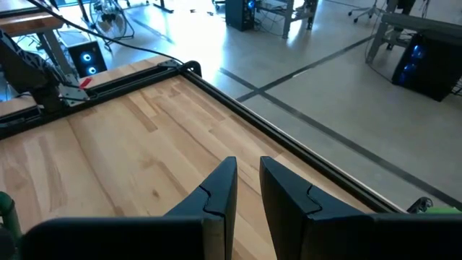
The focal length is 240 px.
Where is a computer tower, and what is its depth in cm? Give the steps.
Position in the image: (240, 14)
Edges: (226, 15), (254, 15)
Size in the image = 254 − 226 = 28 px
True size ≈ 41.9 cm
Distance from the camera = focal length × true size / size in the image = 240 × 41.9 / 28 = 359.1 cm
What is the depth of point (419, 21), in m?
2.270
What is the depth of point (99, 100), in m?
0.651
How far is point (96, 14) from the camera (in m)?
2.956
